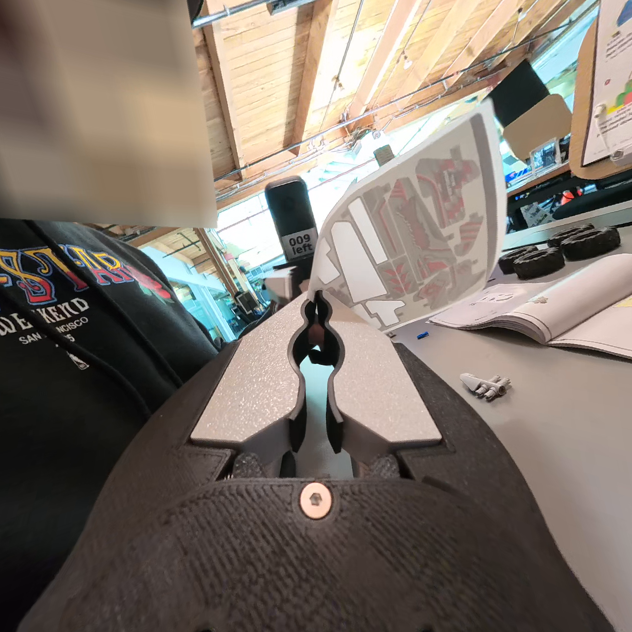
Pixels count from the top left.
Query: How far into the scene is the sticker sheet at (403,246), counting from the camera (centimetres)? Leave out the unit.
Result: 12.9
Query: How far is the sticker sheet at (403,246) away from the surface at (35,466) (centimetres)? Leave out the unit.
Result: 19.5
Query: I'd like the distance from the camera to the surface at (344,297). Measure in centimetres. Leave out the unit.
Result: 14.1
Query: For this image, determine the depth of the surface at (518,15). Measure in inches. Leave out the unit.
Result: 191.8
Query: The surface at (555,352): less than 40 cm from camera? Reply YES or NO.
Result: YES
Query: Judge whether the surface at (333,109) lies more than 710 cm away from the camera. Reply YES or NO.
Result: NO
